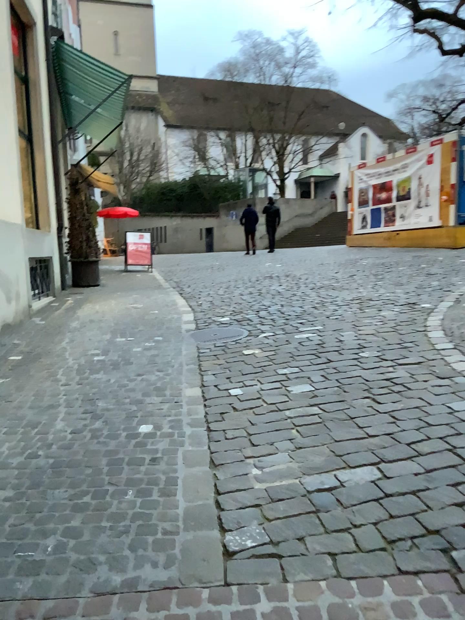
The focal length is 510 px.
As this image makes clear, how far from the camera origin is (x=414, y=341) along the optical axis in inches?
186

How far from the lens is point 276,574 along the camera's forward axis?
183 centimetres

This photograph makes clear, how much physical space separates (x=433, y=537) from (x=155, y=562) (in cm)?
108

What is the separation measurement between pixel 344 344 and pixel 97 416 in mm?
2465

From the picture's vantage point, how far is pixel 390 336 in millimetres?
4945

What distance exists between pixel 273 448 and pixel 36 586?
1370 millimetres

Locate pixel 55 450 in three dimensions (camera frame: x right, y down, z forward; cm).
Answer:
(-97, 82, 284)

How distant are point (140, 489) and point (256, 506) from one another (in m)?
0.56

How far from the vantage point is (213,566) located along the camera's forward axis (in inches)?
73.9

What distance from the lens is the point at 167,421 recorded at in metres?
3.20

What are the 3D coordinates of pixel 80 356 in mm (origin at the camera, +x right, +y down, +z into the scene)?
(-1386, 483, 4695)

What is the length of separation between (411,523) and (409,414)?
113cm

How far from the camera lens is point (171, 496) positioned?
2350 mm

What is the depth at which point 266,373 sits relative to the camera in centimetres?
411

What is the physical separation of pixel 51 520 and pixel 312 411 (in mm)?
1701

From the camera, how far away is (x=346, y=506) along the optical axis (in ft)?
7.27

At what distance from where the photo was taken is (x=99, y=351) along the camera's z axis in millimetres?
4824

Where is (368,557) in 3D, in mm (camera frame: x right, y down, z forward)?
(507, 942, 1905)
